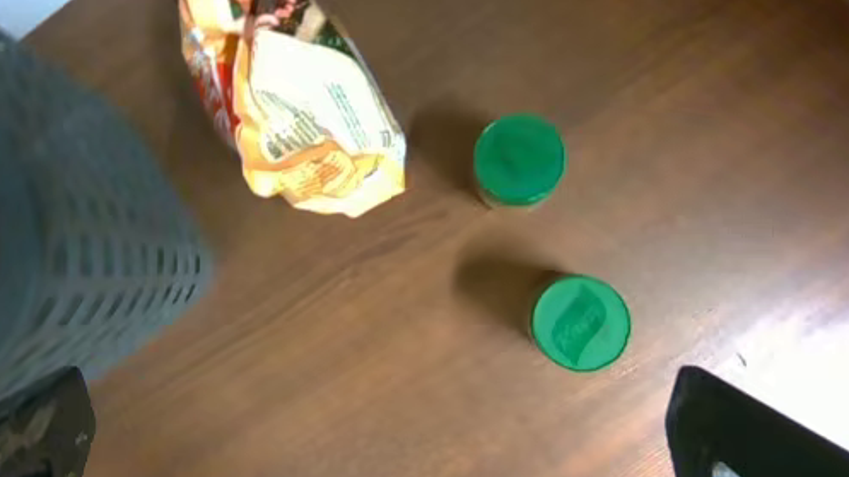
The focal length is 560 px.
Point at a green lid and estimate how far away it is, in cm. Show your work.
Location: (518, 146)
Endpoints: (519, 115), (519, 206)
Span in pixels = 206 - 115 = 91 px
Actual span ≈ 6.7 cm
Depth = focal length · actual span / span in pixels = 560 · 6.7 / 91 = 41.2 cm
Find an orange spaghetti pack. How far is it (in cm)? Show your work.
Location: (286, 84)
Endpoints: (219, 128), (356, 51)
Span in pixels = √((356 - 219)² + (128 - 51)²) = 157 px
Actual span ≈ 12.4 cm
Depth = focal length · actual span / span in pixels = 560 · 12.4 / 157 = 44.2 cm
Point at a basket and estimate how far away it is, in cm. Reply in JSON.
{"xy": [28, 262], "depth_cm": 23.8}
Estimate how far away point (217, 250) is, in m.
0.521
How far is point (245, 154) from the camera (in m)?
0.357
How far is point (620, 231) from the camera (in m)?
0.464
